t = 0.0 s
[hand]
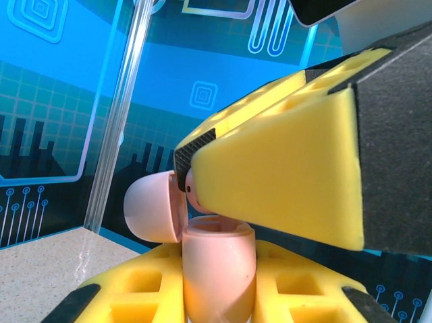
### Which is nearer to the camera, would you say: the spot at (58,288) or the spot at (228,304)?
the spot at (228,304)

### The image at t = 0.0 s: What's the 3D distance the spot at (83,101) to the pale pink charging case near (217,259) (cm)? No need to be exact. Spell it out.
seventy-six centimetres

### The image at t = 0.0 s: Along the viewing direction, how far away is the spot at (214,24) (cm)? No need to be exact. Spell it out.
seventy-three centimetres

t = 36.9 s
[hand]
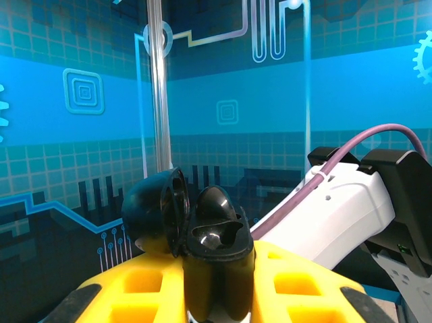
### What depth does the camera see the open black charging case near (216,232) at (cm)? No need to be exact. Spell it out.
eight centimetres

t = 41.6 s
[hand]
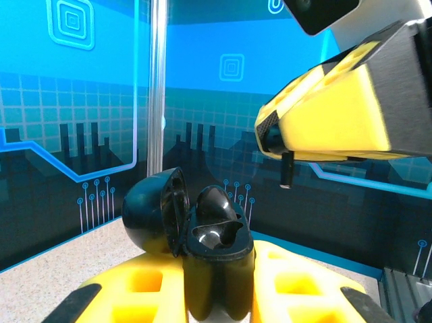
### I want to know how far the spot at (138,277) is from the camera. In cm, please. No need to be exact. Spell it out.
seven centimetres

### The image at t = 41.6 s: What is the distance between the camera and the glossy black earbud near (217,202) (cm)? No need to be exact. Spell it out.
nine centimetres

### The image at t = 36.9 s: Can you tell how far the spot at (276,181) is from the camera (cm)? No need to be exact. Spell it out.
seventy-eight centimetres

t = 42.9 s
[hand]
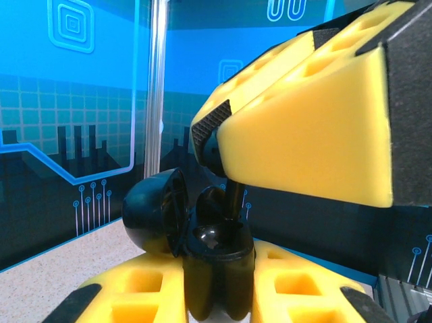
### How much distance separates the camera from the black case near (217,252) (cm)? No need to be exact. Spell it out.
seven centimetres

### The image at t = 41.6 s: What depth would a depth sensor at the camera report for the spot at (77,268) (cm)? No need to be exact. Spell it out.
fifty-seven centimetres

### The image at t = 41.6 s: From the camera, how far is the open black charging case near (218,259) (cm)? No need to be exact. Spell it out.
six centimetres

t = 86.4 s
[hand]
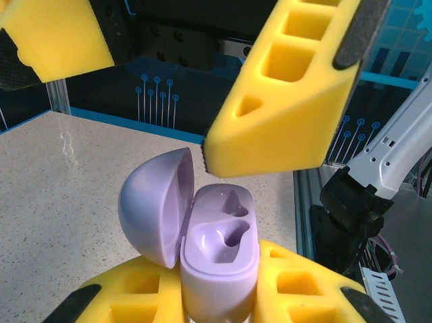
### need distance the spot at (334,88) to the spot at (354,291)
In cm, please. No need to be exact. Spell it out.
five centimetres

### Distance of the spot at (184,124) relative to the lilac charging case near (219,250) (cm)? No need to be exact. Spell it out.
seventy-one centimetres

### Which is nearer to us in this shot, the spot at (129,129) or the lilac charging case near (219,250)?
the lilac charging case near (219,250)

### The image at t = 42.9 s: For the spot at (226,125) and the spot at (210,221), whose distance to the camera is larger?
the spot at (210,221)

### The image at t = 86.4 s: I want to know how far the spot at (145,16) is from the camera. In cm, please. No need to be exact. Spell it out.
fourteen centimetres

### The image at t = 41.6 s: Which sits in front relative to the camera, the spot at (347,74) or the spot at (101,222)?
the spot at (347,74)

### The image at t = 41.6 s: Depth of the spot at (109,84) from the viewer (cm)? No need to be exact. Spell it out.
seventy-two centimetres

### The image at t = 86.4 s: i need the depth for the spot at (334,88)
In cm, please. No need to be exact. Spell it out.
six centimetres

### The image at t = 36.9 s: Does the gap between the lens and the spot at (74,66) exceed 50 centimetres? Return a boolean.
true

